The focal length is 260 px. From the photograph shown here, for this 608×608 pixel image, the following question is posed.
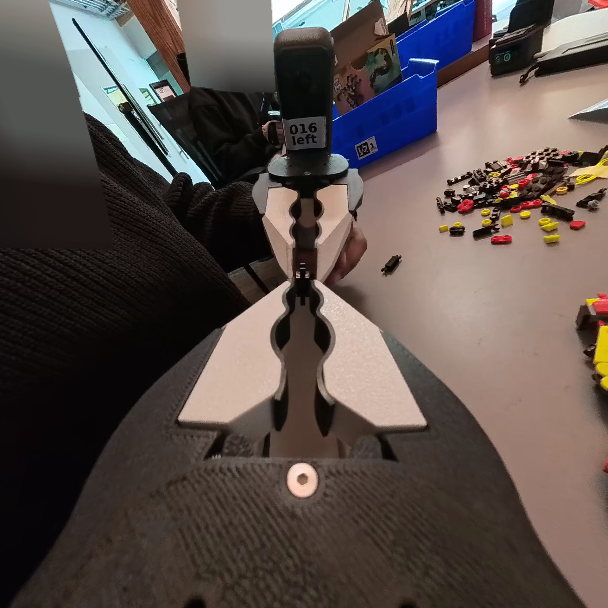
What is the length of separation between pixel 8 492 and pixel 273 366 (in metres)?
0.18

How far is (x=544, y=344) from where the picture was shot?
0.554 ft

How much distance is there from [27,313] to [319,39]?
255 mm

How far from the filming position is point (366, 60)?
1.672 feet

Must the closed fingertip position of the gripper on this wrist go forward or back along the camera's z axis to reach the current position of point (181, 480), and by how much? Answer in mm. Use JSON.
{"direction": "back", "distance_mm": 103}

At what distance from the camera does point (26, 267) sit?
0.516ft

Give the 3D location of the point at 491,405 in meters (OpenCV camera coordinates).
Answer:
(0.117, 0.063, 0.160)

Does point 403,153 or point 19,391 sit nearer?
point 19,391

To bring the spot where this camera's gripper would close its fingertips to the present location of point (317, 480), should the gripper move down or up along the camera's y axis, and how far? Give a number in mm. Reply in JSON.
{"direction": "down", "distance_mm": 50}

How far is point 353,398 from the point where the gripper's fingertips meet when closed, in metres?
0.09

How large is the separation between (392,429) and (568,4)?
156.07 inches

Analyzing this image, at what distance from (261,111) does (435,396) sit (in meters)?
1.42

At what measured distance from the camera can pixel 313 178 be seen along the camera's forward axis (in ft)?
0.71

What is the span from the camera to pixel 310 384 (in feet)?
0.76

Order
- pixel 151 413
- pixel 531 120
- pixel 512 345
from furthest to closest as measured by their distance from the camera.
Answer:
1. pixel 531 120
2. pixel 512 345
3. pixel 151 413

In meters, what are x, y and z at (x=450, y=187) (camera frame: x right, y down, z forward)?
(0.197, -0.156, 0.342)

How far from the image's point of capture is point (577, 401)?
0.14 m

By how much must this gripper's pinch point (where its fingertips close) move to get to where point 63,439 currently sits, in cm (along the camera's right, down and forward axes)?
(-15.0, 9.9, 0.6)

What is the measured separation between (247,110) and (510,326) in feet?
4.39

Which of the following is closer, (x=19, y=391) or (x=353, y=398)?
(x=353, y=398)

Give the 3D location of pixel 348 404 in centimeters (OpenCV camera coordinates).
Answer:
(1.2, 2.7, 6.8)

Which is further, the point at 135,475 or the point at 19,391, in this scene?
the point at 19,391

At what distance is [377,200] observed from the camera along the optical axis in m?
0.41

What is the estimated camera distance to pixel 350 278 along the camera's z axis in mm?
308

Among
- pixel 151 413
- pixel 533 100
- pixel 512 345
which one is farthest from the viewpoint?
pixel 533 100

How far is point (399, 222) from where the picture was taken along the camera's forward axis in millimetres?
342

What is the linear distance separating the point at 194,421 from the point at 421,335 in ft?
0.64
